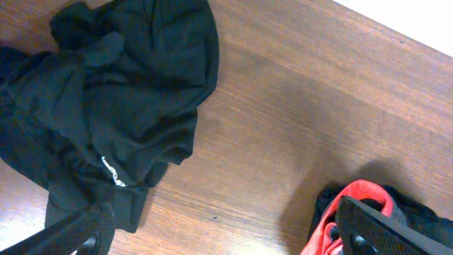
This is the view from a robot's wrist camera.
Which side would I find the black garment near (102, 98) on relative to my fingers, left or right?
left
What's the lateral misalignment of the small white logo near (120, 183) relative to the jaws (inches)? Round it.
left: 5 inches
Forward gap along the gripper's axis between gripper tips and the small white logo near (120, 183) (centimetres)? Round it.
about 16 centimetres
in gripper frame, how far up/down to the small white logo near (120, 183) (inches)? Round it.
down: 5 inches
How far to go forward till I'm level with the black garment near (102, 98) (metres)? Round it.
about 0.18 metres
